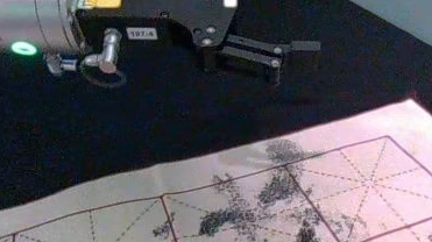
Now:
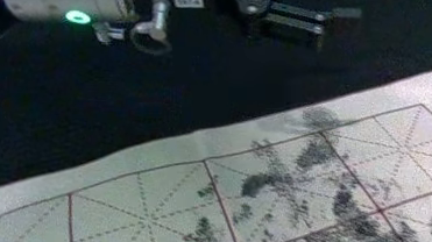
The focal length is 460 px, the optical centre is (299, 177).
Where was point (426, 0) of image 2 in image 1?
[393, 31]
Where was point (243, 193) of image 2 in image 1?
[201, 232]
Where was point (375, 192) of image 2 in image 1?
[339, 229]
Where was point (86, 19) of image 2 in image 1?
[33, 50]
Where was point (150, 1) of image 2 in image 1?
[101, 33]
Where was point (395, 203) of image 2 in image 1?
[359, 240]
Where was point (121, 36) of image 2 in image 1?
[73, 68]
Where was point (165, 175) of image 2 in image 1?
[119, 212]
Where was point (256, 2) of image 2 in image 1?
[212, 35]
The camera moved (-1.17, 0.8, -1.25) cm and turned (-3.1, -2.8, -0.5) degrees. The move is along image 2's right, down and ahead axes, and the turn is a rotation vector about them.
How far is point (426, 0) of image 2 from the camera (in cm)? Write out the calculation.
In image 1: (393, 31)
Lens distortion: small
Without the rotation = (393, 31) rotated by (3.1, 2.8, 0.5) degrees = (420, 2)
Parallax in x = 420 − 426 = -6 px, too small to triangulate
Depth ≈ 58.1 cm
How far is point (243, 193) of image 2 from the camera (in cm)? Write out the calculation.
In image 1: (201, 232)
Lens distortion: small
Without the rotation = (201, 232) rotated by (3.1, 2.8, 0.5) degrees = (224, 206)
Parallax in x = 224 − 243 = -19 px
Pixels from centre = 224 − 299 = -75 px
Depth = (focal length × move right − pixels from centre × move ahead) ÷ parallax = (460 × (-1.17) − (-75) × (-1.25)) ÷ (-19) = (-538.2 − 93.75) ÷ (-19) = -631.95 ÷ (-19) = 33.3 cm
